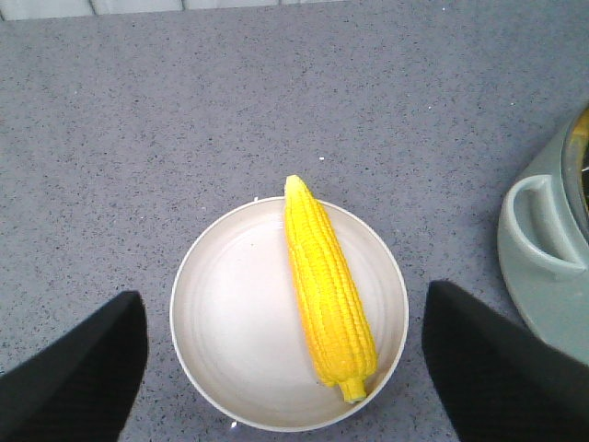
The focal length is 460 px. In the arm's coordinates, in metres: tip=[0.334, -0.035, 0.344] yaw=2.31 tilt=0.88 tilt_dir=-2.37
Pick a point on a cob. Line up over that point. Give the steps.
Cob: pixel (340, 343)
Where the gripper would land: (291, 405)
Error right in the image ≈ 0.036 m
Error up in the image ≈ 0.038 m
Image right, in the arm's axes = (cos(yaw), sin(yaw)) = (cos(2.31), sin(2.31)) = (-0.674, 0.739)
Image up, in the arm's axes = (-sin(yaw), cos(yaw)) = (-0.739, -0.674)
Move = error right × image right + error up × image up = 0.036 × (-0.674, 0.739) + 0.038 × (-0.739, -0.674) = (-0.052, 0.001) m
Goal = tip + move = (0.334, -0.035) + (-0.052, 0.001) = (0.282, -0.034) m
Length of the move = √((-0.052)² + 0.001²) = 0.052 m
Already lined up (within 0.02 m)? 0.052 ≥ 0.02, so no
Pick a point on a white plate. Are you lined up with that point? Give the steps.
White plate: pixel (237, 336)
Where the gripper would land: (291, 405)
Error right in the image ≈ -0.045 m
Error up in the image ≈ 0.053 m
Image right, in the arm's axes = (cos(yaw), sin(yaw)) = (cos(2.31), sin(2.31)) = (-0.674, 0.739)
Image up, in the arm's axes = (-sin(yaw), cos(yaw)) = (-0.739, -0.674)
Move = error right × image right + error up × image up = -0.045 × (-0.674, 0.739) + 0.053 × (-0.739, -0.674) = (-0.009, -0.069) m
Goal = tip + move = (0.334, -0.035) + (-0.009, -0.069) = (0.325, -0.104) m
Length of the move = √((-0.009)² + (-0.069)²) = 0.070 m
Lined up (within 0.02 m)? 0.070 ≥ 0.02, so no
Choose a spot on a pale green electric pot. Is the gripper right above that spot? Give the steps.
Pale green electric pot: pixel (543, 234)
Where the gripper would land: (291, 405)
Error right in the image ≈ 0.175 m
Error up in the image ≈ 0.100 m
Image right, in the arm's axes = (cos(yaw), sin(yaw)) = (cos(2.31), sin(2.31)) = (-0.674, 0.739)
Image up, in the arm's axes = (-sin(yaw), cos(yaw)) = (-0.739, -0.674)
Move = error right × image right + error up × image up = 0.175 × (-0.674, 0.739) + 0.100 × (-0.739, -0.674) = (-0.192, 0.062) m
Goal = tip + move = (0.334, -0.035) + (-0.192, 0.062) = (0.142, 0.027) m
Length of the move = √((-0.192)² + 0.062²) = 0.202 m
Lined up (within 0.02 m)? 0.202 ≥ 0.02, so no
